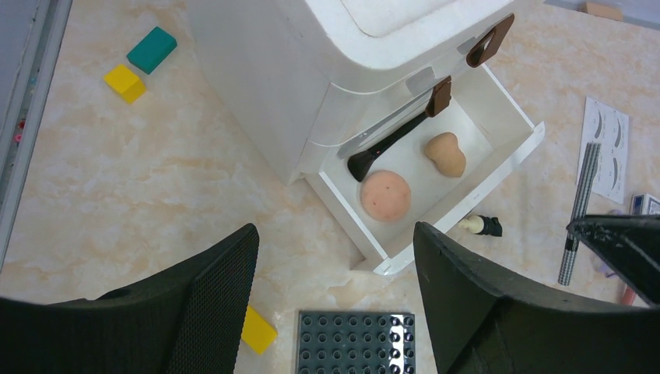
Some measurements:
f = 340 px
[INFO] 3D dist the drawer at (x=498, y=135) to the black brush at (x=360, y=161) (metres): 0.187
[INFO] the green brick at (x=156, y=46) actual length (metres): 0.051
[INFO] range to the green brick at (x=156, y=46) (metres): 0.367
